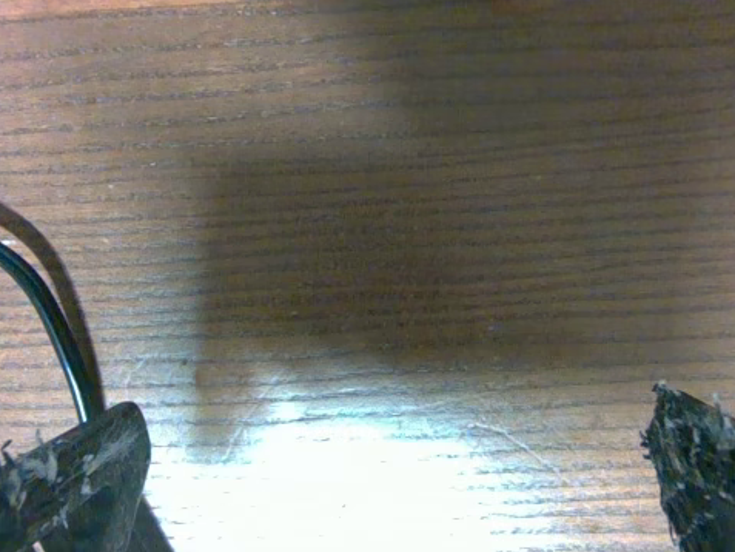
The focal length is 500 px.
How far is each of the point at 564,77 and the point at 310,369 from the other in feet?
0.30

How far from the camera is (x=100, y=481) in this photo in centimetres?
7.9

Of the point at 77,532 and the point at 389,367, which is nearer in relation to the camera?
the point at 77,532

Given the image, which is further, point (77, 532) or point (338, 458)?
point (338, 458)

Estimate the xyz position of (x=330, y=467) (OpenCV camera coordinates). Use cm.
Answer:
(-0.9, 4.7, 12.2)

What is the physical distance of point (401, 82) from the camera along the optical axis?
4.51 inches

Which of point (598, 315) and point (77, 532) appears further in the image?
point (598, 315)

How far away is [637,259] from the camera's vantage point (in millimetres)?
115

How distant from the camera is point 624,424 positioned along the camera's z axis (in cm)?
11.8

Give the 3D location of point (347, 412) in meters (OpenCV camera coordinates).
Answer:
(-0.005, 0.033, 0.121)

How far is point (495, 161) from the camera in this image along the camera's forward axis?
0.12 metres

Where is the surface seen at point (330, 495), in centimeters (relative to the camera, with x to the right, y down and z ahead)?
(-0.9, 5.4, 12.3)

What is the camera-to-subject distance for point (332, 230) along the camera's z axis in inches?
4.64

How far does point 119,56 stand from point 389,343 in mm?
92

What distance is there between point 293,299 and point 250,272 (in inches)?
0.48

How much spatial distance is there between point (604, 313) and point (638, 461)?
0.04 m

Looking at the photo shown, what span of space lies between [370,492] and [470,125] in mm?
91

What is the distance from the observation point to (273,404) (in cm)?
12.2

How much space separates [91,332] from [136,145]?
1.81 inches

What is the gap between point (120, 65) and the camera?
118mm

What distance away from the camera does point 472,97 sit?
0.374 feet
